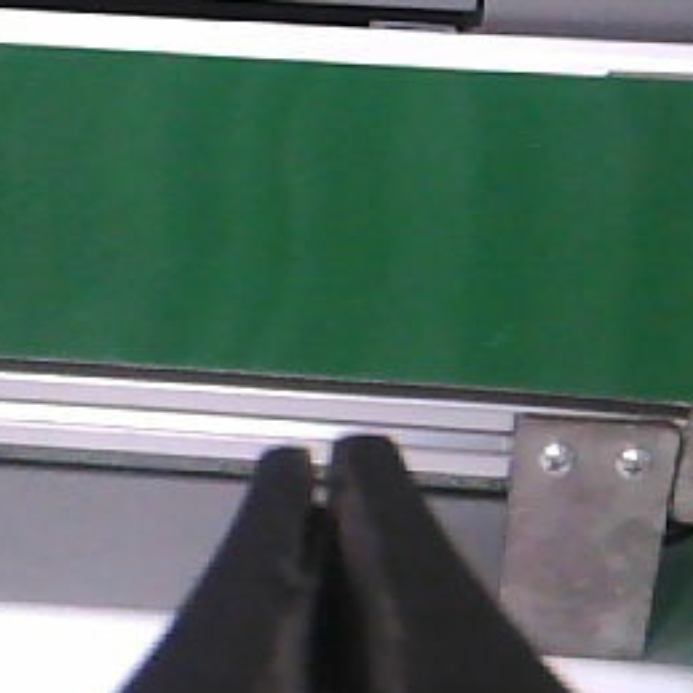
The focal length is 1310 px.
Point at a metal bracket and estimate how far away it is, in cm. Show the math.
Pixel: (589, 480)
Edge pixels: (508, 529), (662, 541)
Size in the image = sqrt((662 - 508)^2 + (541 - 529)^2) = 154 px
Physical size: about 3.3 cm
Depth = focal length * physical size / size in the image = 1310 * 3.3 / 154 = 28.1 cm
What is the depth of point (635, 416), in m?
0.27
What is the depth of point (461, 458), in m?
0.28
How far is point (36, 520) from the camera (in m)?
0.33
